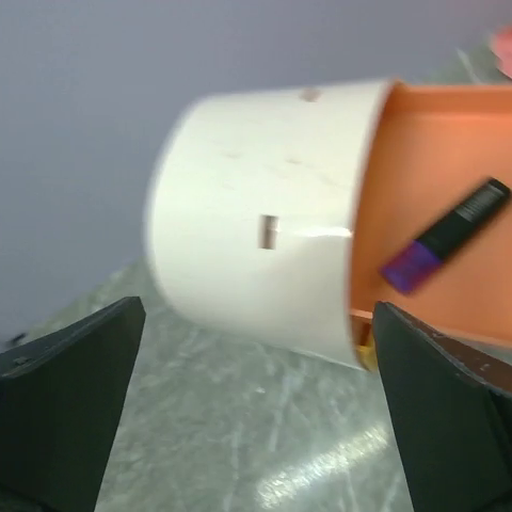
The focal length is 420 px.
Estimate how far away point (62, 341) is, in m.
0.100
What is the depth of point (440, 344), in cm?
10.1
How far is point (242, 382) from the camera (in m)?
0.499
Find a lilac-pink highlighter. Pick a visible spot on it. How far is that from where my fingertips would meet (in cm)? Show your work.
Where the fingertips would meet: at (257, 308), depth: about 14.9 cm
Lilac-pink highlighter: at (409, 269), depth: about 28.2 cm
Forward = object depth - fingertip depth = 28.2 - 14.9 = 13.3 cm
Right of the fingertips: about 9.7 cm
Down from the fingertips: about -1.0 cm
Distance = sqrt(forward^2 + right^2 + down^2) = sqrt(13.3^2 + 9.7^2 + (-1.0)^2) = 16.5 cm
